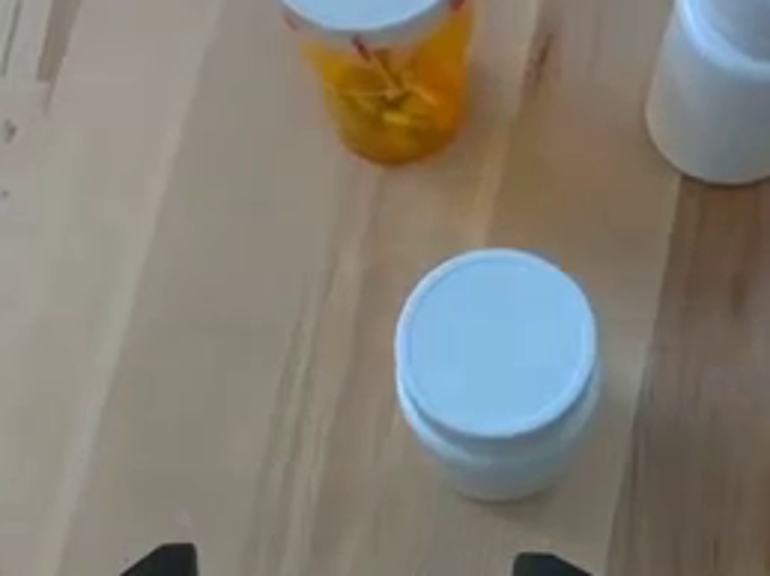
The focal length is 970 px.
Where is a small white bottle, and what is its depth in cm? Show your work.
Location: (496, 371)
Endpoints: (395, 374), (598, 374)
Span in pixels = 598 - 395 = 203 px
True span: about 3.5 cm
Depth = focal length * true span / span in pixels = 970 * 3.5 / 203 = 16.7 cm
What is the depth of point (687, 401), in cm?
23.1
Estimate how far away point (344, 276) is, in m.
0.257
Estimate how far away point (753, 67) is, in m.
0.192
